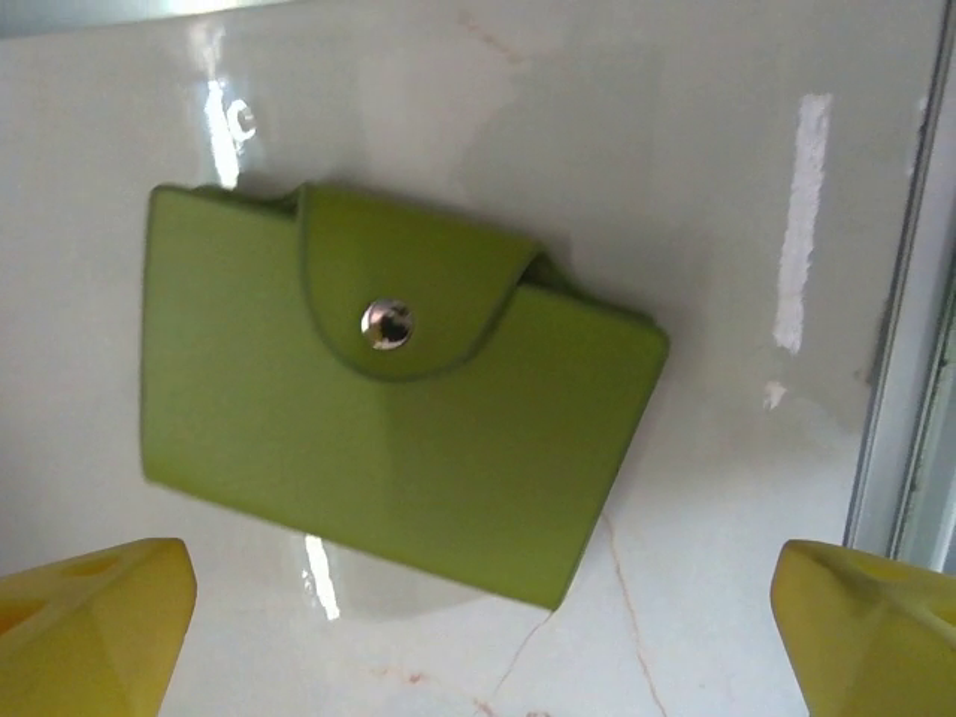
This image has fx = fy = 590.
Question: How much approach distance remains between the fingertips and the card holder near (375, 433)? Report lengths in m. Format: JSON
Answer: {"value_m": 0.04}

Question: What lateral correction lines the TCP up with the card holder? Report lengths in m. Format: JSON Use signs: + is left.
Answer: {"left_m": 0.02}

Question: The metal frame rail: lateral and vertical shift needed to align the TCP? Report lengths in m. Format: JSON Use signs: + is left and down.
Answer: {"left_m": -0.09, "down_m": -0.01}

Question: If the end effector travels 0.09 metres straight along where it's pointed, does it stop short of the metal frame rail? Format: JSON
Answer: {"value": false}

